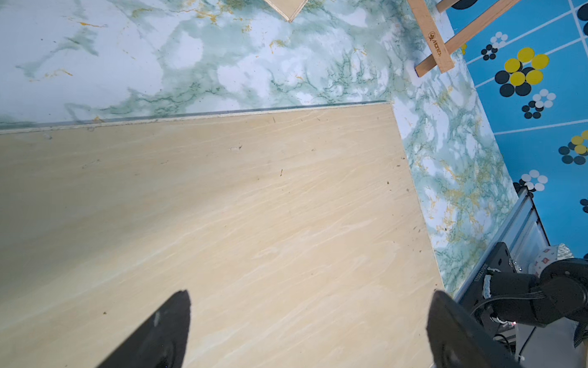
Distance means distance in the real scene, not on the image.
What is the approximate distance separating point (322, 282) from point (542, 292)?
301 millimetres

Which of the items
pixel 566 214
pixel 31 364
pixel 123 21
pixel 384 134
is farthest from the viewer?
pixel 566 214

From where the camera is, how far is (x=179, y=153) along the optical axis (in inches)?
8.82

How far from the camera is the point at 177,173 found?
222 millimetres

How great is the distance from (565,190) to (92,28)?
82.4 cm

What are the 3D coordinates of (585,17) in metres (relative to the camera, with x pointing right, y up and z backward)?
(0.529, 0.280, -0.457)

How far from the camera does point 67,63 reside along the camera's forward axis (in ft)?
0.64

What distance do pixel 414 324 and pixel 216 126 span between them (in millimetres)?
305

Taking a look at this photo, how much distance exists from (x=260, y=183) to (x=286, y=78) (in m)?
0.12

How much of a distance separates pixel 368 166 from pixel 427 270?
0.15 m

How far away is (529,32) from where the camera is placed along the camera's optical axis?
0.52m

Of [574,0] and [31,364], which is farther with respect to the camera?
[574,0]

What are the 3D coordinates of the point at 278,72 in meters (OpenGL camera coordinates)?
(-0.016, 0.115, -0.296)

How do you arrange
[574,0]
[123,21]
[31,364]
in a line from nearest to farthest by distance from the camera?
[31,364]
[123,21]
[574,0]

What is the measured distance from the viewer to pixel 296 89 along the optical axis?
0.31m

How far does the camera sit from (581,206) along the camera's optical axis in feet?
1.87

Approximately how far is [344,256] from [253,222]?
0.358ft

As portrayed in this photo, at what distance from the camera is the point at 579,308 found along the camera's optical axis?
0.33 metres

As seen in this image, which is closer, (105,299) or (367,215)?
(105,299)

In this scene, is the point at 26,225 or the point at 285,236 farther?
the point at 285,236

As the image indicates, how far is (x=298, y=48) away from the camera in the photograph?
0.32 metres

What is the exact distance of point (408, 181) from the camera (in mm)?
379

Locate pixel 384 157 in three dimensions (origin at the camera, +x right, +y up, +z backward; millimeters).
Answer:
(119, 34, -361)
